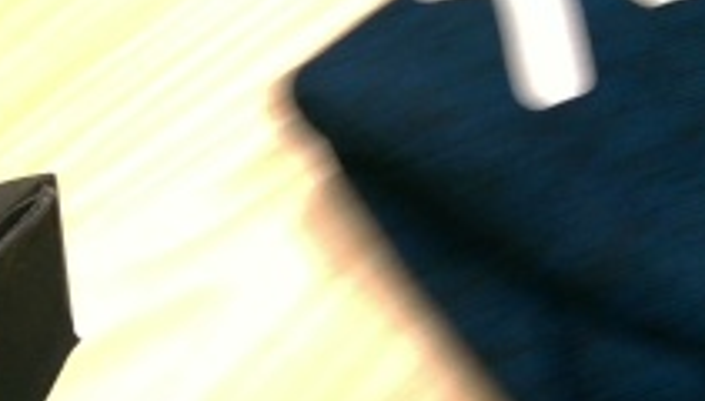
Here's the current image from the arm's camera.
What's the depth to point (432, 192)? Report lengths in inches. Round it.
Approximately 6 inches.
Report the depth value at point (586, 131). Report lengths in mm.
Approximately 139 millimeters.
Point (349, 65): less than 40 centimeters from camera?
Yes.
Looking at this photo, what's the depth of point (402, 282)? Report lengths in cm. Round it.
Approximately 16 centimeters.
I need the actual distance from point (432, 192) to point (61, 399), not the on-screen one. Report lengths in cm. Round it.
Approximately 9 centimeters.
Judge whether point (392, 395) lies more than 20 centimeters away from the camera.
No.
